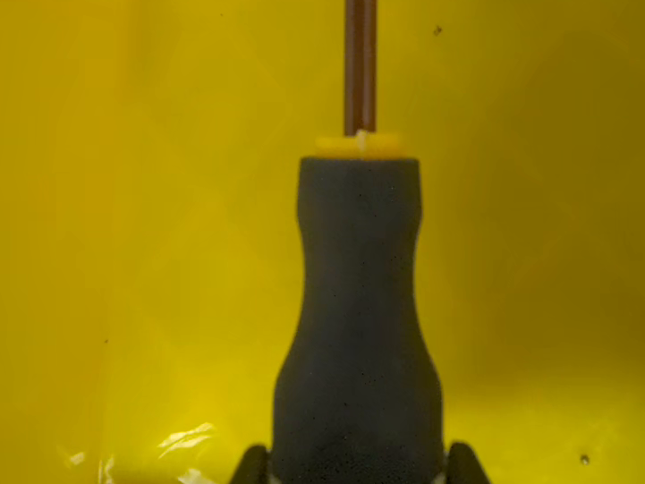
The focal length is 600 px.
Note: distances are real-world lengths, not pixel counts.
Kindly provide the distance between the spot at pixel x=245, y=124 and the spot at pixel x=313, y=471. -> about 104 mm
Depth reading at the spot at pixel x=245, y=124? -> about 167 mm
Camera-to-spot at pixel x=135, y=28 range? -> about 174 mm
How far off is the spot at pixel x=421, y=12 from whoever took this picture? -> about 151 mm
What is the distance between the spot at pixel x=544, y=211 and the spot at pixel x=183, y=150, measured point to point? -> about 100 mm
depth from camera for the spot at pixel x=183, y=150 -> about 173 mm
